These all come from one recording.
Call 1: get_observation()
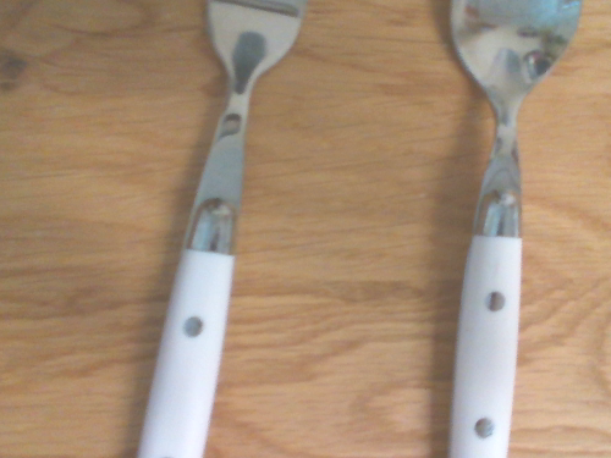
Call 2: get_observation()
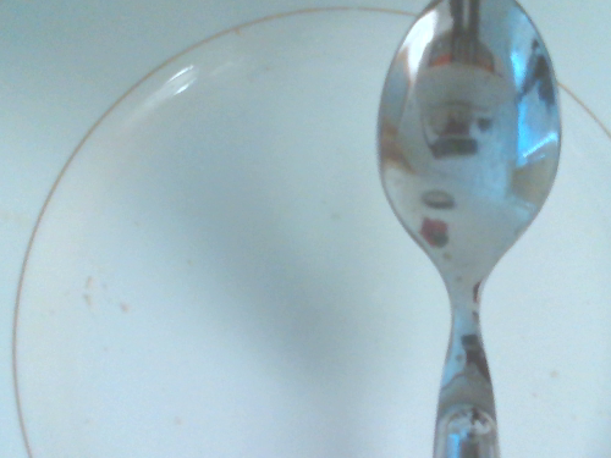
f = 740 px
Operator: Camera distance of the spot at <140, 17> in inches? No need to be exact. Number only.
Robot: 8
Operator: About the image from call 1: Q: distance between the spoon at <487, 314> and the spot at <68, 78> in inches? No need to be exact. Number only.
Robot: 5
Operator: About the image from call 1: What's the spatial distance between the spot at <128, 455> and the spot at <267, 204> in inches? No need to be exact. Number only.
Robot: 3
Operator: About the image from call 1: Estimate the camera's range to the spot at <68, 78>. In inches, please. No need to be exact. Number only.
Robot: 8
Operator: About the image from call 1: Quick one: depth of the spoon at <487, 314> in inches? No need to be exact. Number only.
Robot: 7
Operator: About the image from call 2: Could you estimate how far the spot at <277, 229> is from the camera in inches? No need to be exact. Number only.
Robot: 8
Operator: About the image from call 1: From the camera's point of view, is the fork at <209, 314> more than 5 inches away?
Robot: yes
